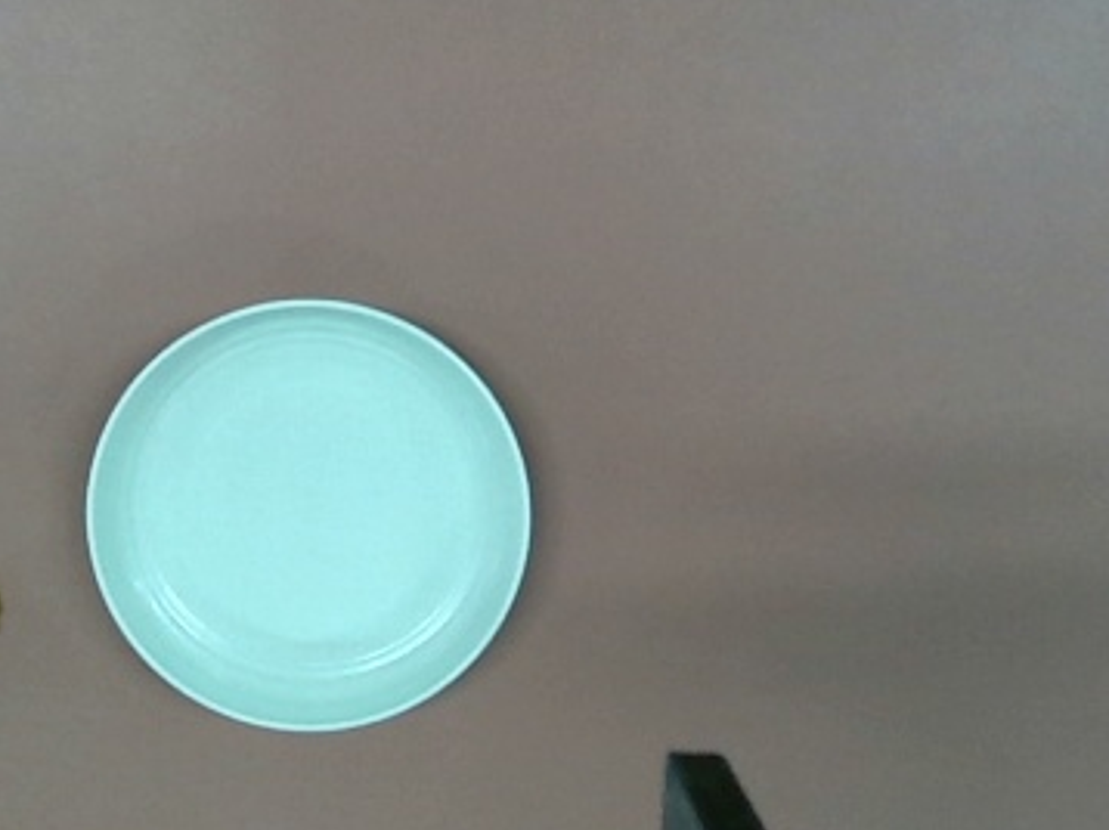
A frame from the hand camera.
Tell me if the blue plate is wider than 0.1 m. Yes
Give me the depth of the blue plate. Give it in metres. About 0.558 m
